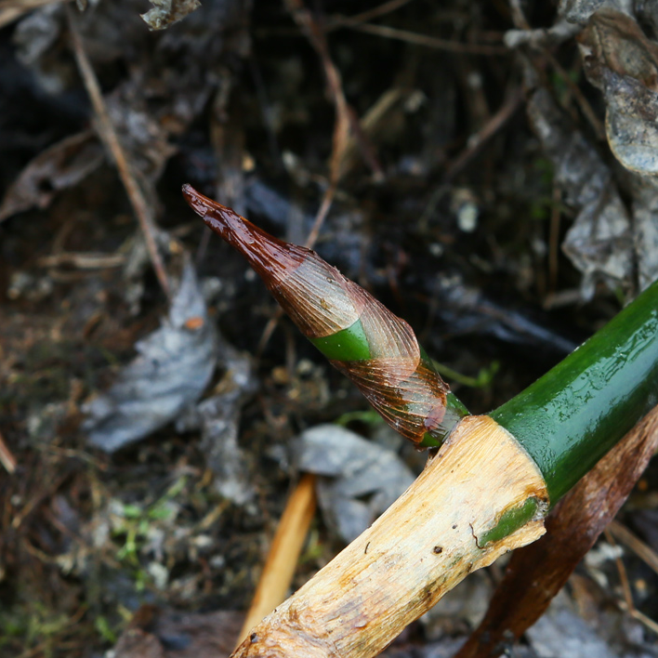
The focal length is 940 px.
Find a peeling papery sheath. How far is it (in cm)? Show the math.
Pixel: (343, 325)
Endpoints: (187, 185), (453, 427)
Apparent size = √((453 - 187)² + (427 - 185)²) = 360 px
Real size ≈ 5.7 cm
Distance from the camera = focal length × real size / apparent size = 940 × 5.7 / 360 = 14.9 cm
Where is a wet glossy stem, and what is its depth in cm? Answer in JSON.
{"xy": [619, 368], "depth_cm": 16.6}
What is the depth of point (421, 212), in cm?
26.0
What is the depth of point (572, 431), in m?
0.16
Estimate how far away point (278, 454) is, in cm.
23.7
